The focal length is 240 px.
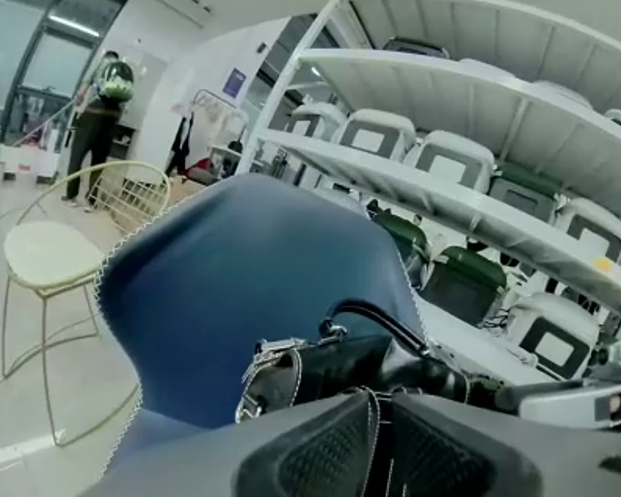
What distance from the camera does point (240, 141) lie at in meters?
4.165

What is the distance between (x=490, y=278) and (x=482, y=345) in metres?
0.249

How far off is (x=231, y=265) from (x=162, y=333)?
0.130 meters

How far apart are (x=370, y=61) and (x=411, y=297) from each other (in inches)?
37.44

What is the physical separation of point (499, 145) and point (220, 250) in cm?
122.9

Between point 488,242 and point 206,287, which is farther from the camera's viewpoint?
point 488,242

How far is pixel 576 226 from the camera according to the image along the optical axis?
0.513 m

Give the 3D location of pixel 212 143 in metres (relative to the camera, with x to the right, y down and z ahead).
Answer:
(-1.616, -1.693, 3.782)

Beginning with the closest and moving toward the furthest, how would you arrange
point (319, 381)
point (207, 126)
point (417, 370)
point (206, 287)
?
point (319, 381) < point (417, 370) < point (206, 287) < point (207, 126)

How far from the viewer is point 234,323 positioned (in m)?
0.312

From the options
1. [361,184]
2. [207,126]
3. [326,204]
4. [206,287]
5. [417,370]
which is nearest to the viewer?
[417,370]

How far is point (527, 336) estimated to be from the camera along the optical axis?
0.523m

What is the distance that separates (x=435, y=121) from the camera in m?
1.031

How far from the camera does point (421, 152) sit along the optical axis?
80.8 centimetres

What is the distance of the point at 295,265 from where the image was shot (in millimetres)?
327

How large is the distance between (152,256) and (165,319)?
8.2cm

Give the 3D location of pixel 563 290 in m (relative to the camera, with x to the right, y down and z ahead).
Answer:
(1.272, 0.180, 0.762)

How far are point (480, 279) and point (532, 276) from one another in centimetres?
54.1

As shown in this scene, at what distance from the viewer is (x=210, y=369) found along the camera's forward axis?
314 mm

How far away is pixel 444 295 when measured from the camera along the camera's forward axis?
2.562 ft

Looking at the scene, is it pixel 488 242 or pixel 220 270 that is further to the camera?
pixel 488 242

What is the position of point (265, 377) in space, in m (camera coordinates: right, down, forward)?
(-0.037, 0.094, 0.163)

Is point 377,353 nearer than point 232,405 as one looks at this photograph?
Yes
